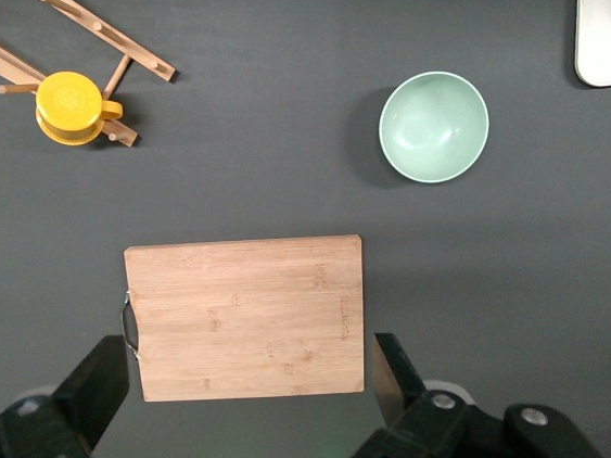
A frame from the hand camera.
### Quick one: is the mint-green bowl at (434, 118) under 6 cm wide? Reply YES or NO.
NO.

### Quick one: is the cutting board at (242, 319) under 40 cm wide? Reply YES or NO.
YES.

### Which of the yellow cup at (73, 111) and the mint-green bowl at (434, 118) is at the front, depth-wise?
The yellow cup.

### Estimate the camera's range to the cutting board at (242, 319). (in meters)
About 0.60 m.

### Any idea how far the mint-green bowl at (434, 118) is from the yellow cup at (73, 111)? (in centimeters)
About 44 cm.

